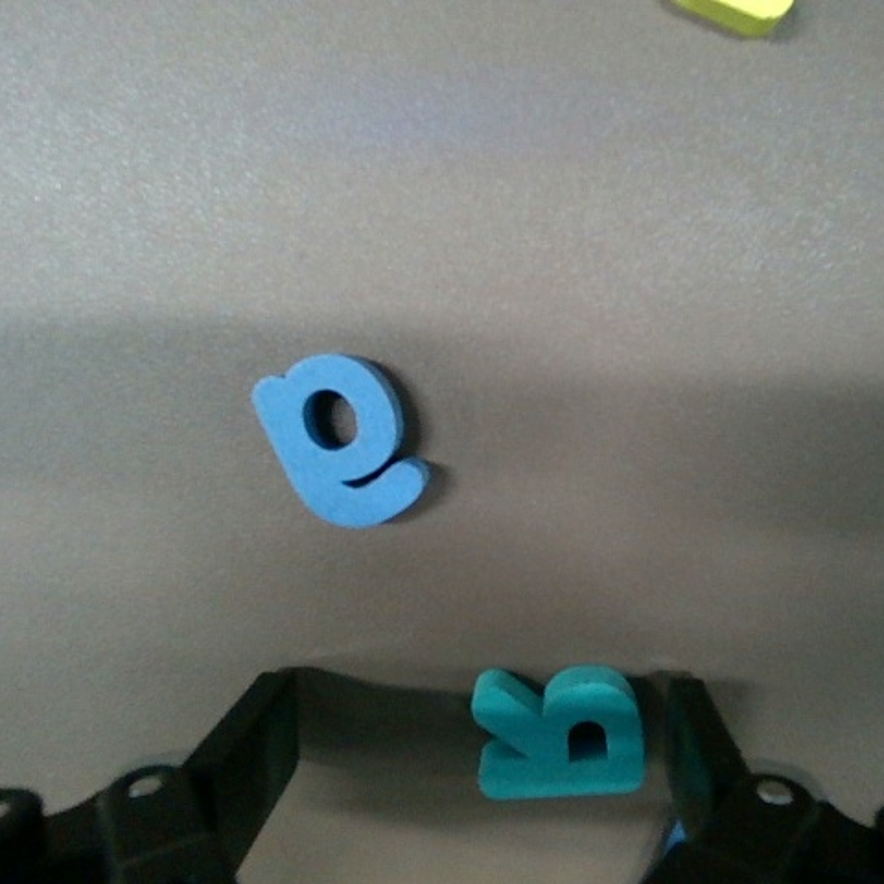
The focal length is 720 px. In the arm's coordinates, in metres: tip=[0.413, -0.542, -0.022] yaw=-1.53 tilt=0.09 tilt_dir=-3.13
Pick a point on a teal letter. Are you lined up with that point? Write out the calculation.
Teal letter: at (564, 733)
Spot straight below the gripper: (482, 719)
Gap right in the image ≈ 0.017 m
Gap up in the image ≈ 0.010 m
Image right, in the arm's axes = (cos(yaw), sin(yaw)) = (cos(-1.53), sin(-1.53)) = (0.041, -0.999)
Image up, in the arm's axes = (-sin(yaw), cos(yaw)) = (0.999, 0.041)
Move = gap right · image right + gap up · image up = 0.017 · (0.041, -0.999) + 0.010 · (0.999, 0.041) = (0.011, -0.017) m
New position = tip + move = (0.413, -0.542) + (0.011, -0.017) = (0.424, -0.559) m
Distance to move = √(0.011² + (-0.017)²) = 0.02025 m
Lined up (within 0.02 m)? 0.02025 ≥ 0.02, so no
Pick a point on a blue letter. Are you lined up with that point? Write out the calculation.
Blue letter: at (341, 437)
Spot straight below the gripper: (482, 719)
Gap right in the image ≈ -0.023 m
Gap up in the image ≈ 0.069 m
Image right, in the arm's axes = (cos(yaw), sin(yaw)) = (cos(-1.53), sin(-1.53)) = (0.041, -0.999)
Image up, in the arm's axes = (-sin(yaw), cos(yaw)) = (0.999, 0.041)
Move = gap right · image right + gap up · image up = -0.023 · (0.041, -0.999) + 0.069 · (0.999, 0.041) = (0.068, 0.026) m
New position = tip + move = (0.413, -0.542) + (0.068, 0.026) = (0.481, -0.516) m
Distance to move = √(0.068² + 0.026²) = 0.073 m
Lined up (within 0.02 m)? 0.073 ≥ 0.02, so no
